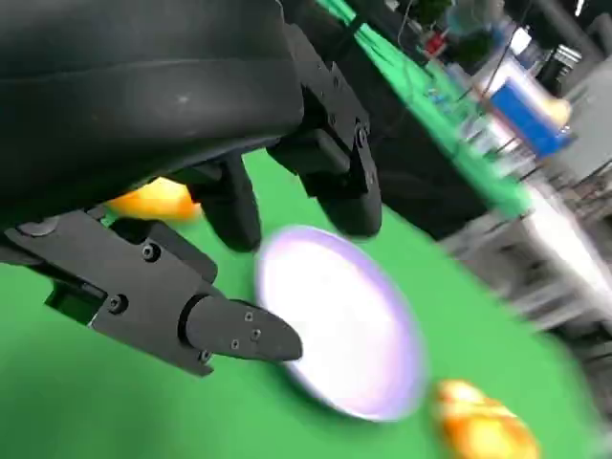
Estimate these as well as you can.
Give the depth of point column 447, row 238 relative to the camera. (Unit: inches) 43.5in.
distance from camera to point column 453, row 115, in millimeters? 1058mm.
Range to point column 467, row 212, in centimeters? 104.1cm.
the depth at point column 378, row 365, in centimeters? 36.1cm.
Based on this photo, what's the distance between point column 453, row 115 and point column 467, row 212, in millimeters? 279mm.
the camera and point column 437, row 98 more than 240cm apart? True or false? False.
